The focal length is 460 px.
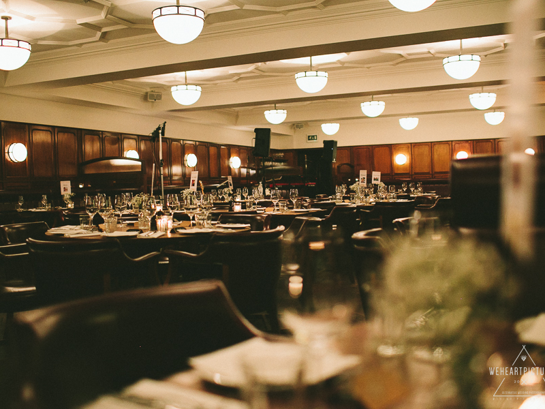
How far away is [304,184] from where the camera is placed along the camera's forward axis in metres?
15.5

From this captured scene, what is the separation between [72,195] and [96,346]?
9349 millimetres

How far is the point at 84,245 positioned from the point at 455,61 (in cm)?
672

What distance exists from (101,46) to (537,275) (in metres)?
7.66

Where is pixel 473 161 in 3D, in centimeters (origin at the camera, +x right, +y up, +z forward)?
(118, 26, 269)

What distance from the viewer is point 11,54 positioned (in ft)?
19.4

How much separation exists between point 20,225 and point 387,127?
14988mm

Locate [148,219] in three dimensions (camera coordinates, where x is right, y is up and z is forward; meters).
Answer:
(-1.09, -0.13, 3.98)

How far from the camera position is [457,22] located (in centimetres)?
611

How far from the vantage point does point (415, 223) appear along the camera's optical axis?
71.9 inches

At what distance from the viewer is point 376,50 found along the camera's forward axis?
8.85 meters

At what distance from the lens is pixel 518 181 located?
1.22 ft

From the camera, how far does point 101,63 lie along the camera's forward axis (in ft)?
26.1

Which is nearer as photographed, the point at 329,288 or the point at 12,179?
the point at 329,288

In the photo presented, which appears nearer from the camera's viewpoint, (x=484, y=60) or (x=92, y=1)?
(x=92, y=1)

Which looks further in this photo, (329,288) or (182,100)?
(182,100)

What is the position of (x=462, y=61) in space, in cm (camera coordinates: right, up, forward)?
(307, 231, 734)

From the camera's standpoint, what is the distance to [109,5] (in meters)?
6.23

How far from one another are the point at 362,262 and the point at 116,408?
149 centimetres

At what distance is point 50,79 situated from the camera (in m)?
8.28

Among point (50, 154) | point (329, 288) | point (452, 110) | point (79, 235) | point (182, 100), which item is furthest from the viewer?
point (452, 110)

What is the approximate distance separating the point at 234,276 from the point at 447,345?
244cm

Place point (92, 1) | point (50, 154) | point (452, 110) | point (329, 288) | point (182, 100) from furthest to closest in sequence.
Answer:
point (452, 110) → point (50, 154) → point (182, 100) → point (92, 1) → point (329, 288)
